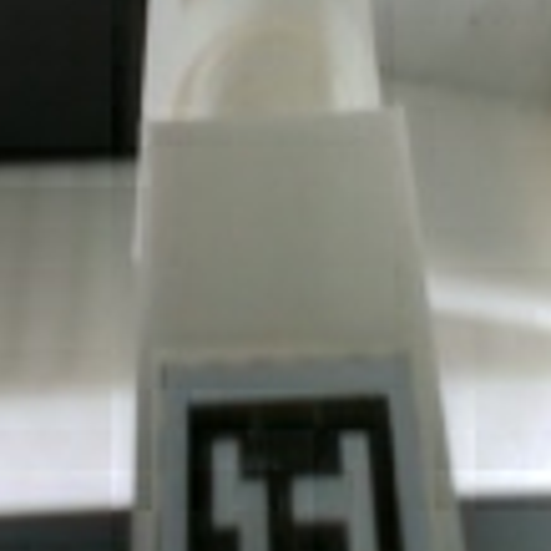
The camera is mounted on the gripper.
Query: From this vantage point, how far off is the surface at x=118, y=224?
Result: 0.151 meters.
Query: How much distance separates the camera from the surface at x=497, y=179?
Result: 0.149 meters.
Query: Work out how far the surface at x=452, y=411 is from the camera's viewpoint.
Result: 0.146 meters.
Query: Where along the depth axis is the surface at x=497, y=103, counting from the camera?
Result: 0.152 meters.
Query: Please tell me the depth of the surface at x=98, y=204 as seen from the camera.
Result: 0.152 meters.
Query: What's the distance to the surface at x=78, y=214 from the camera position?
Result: 0.152 meters.
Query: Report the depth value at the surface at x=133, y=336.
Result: 0.143 meters.
